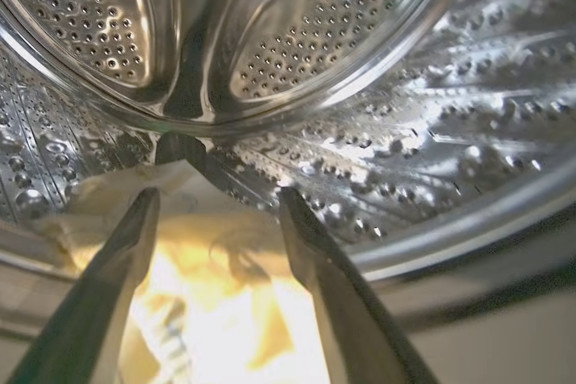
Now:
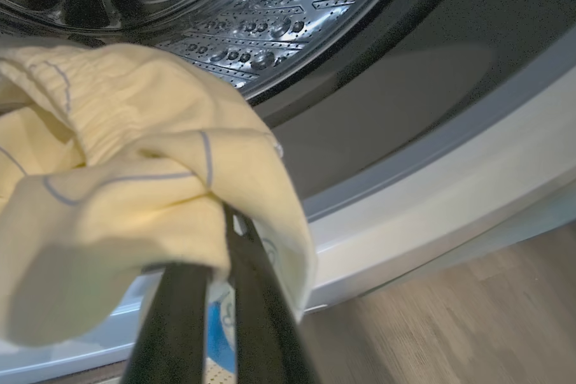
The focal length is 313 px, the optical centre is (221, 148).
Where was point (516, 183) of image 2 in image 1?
out of view
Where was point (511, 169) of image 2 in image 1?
out of view
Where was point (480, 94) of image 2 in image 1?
out of view
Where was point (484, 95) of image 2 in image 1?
out of view
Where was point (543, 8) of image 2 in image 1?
out of view
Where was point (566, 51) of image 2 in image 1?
out of view
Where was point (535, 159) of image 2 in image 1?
out of view
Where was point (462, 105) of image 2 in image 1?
out of view
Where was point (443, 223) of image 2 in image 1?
out of view
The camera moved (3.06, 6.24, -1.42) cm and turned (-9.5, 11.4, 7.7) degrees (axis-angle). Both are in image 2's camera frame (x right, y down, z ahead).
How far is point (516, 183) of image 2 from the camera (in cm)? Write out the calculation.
Match in image 1: out of view, so can't triangulate
Depth ~ 16.6 cm
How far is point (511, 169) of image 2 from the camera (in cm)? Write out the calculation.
Match in image 1: out of view, so can't triangulate
Depth ~ 16.1 cm
